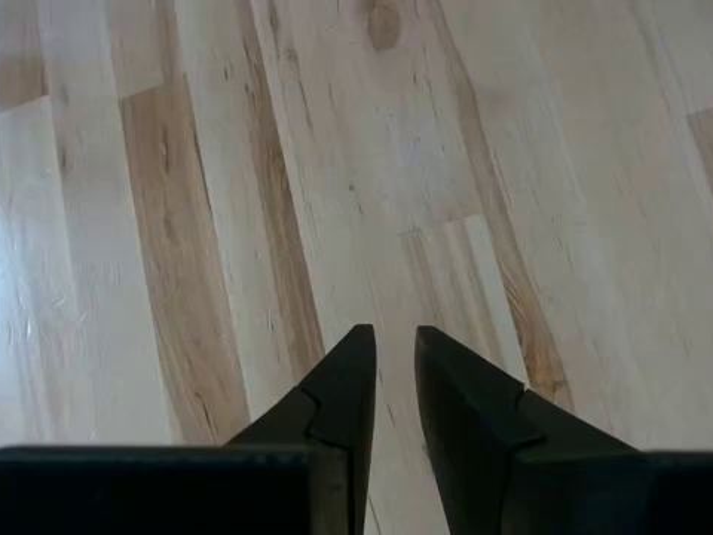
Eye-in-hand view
Distance from camera: which is greater, the spot at pixel 281,199 or the spot at pixel 599,274?
Answer: The spot at pixel 281,199
does the camera sit more than 100 mm from the spot at pixel 190,256
Answer: Yes
Along the viewing direction, how far away is the spot at pixel 351,318, in mm? No need to be exact.
Answer: 232 mm
distance from camera to the spot at pixel 428,115, in mm? No need to be exact.
Answer: 237 mm
distance from camera to the spot at pixel 606,79, in mm? No need to be exact.
Answer: 222 mm
